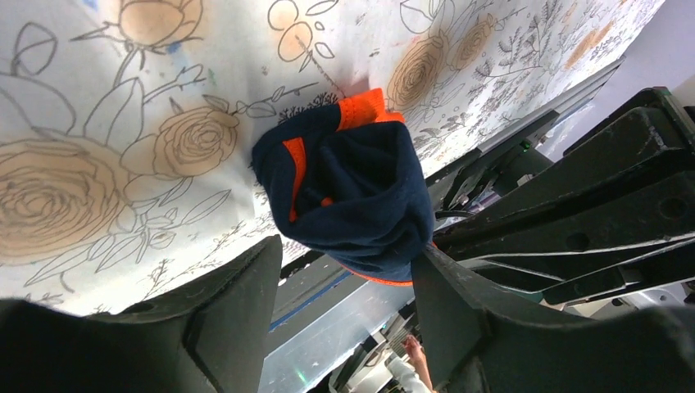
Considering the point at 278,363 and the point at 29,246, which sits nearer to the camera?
the point at 29,246

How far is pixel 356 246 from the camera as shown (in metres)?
0.124

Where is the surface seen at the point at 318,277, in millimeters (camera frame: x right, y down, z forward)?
(-23, 58, 266)

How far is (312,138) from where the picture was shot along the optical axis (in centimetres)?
12.8

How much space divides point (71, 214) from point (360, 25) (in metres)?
0.104

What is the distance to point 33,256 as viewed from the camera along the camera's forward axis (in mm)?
96

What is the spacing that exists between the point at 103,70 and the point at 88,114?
0.011 metres

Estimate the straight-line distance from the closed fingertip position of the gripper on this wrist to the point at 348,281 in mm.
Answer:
175

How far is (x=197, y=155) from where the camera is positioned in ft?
0.363

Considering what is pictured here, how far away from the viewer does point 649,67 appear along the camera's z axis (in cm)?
50.7

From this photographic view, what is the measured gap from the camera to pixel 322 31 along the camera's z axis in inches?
4.34

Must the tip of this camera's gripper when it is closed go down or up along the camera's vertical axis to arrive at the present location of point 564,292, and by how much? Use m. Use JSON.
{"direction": "down", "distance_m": 0.030}

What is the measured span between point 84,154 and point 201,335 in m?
0.056

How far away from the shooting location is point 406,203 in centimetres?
12.1

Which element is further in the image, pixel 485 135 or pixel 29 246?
pixel 485 135

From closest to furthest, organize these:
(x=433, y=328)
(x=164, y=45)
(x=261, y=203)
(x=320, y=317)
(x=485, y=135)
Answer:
(x=164, y=45)
(x=433, y=328)
(x=261, y=203)
(x=485, y=135)
(x=320, y=317)

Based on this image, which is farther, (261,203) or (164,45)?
(261,203)

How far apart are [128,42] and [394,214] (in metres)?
0.085

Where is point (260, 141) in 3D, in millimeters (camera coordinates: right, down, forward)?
(-31, -21, 124)

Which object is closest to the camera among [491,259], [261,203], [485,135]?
[261,203]

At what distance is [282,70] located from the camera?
0.110 meters

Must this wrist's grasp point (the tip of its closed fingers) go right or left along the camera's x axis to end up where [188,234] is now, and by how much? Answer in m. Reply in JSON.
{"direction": "left", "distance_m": 0.059}

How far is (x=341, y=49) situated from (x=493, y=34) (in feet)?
0.370

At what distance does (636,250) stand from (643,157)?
0.039 metres

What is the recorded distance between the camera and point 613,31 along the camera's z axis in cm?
36.7

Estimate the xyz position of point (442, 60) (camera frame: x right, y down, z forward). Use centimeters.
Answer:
(4.6, -6.8, 17.2)

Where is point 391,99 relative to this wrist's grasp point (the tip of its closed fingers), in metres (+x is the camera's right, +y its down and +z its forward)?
(0.022, -0.066, 0.015)
